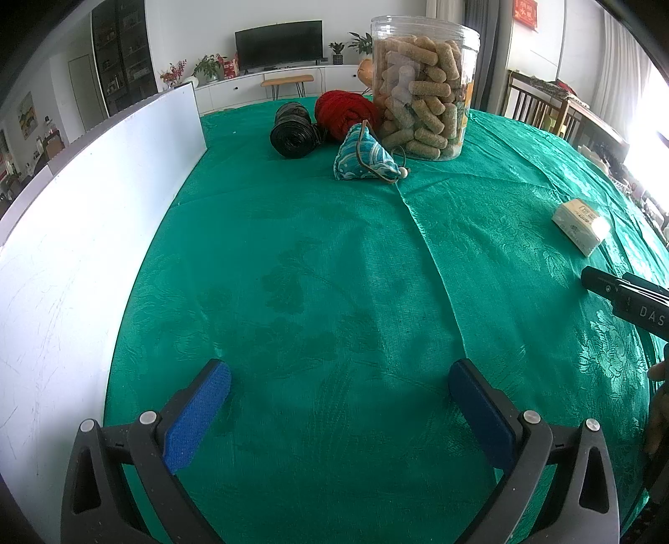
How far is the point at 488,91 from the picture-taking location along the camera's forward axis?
4.947 feet

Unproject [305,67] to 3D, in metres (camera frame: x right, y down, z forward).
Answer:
(-0.303, -2.040, 1.729)

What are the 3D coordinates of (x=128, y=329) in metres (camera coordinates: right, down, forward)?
(-0.123, 0.025, 0.113)

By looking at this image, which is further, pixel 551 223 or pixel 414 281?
pixel 551 223

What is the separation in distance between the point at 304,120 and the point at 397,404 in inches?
9.43

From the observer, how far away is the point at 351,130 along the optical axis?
0.545 feet

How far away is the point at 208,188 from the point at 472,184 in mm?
229

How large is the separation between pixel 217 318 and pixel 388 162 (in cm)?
15.3

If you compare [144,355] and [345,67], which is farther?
[345,67]

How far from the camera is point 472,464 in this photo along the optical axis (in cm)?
7.7

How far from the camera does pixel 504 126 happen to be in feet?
1.150

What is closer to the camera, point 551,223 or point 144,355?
point 144,355

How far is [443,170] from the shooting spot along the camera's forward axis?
20.4 centimetres

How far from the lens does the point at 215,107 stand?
1.936 m

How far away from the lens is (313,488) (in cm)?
7.6

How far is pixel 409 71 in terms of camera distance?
156mm

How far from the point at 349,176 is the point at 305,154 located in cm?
6.3
